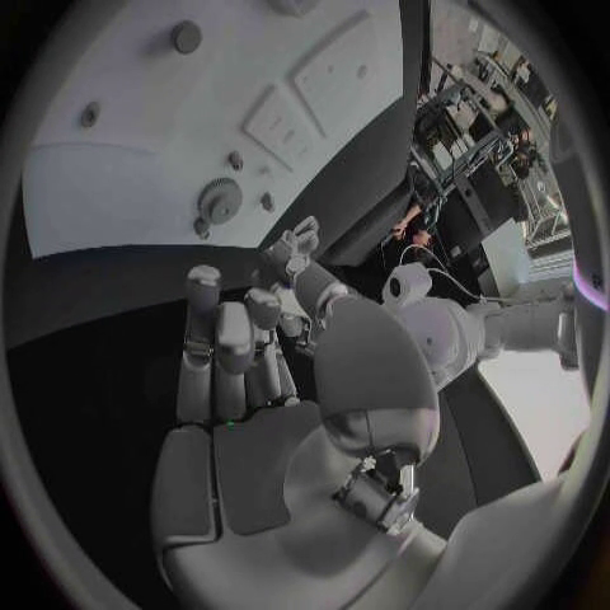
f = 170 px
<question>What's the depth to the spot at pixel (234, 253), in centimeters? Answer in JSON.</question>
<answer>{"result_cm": 33.7}</answer>
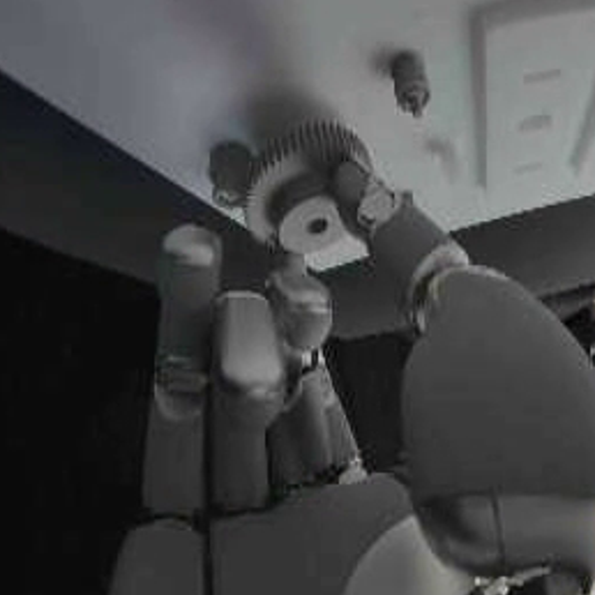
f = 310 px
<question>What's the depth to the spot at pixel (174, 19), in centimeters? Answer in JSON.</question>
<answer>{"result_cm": 8.6}</answer>
